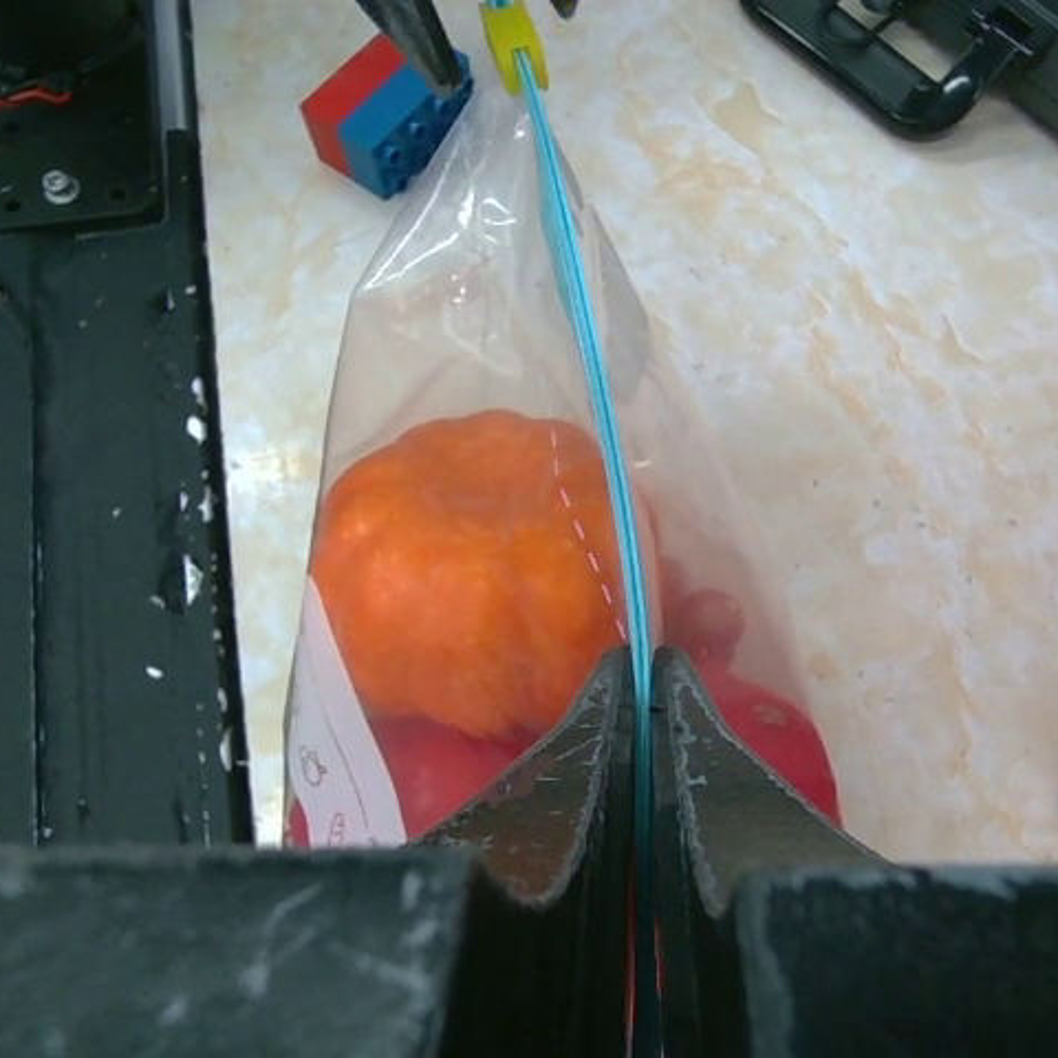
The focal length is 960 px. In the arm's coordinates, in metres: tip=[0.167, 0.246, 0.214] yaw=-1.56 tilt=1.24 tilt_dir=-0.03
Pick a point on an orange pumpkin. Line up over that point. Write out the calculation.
Orange pumpkin: pixel (461, 563)
Spot straight below the gripper: (593, 797)
Gap right in the picture ≈ -0.035 m
Gap up in the picture ≈ 0.032 m
Picture right, in the arm's axes = (cos(yaw), sin(yaw)) = (cos(-1.56), sin(-1.56)) = (0.011, -1.000)
Picture up, in the arm's axes = (-sin(yaw), cos(yaw)) = (1.000, 0.011)
Move = gap right · picture right + gap up · picture up = -0.035 · (0.011, -1.000) + 0.032 · (1.000, 0.011) = (0.032, 0.035) m
Goal = tip + move = (0.167, 0.246) + (0.032, 0.035) = (0.199, 0.281) m
Length of the move = √(0.032² + 0.035²) = 0.047 m
Lined up already (within 0.02 m)? 0.047 ≥ 0.02, so no
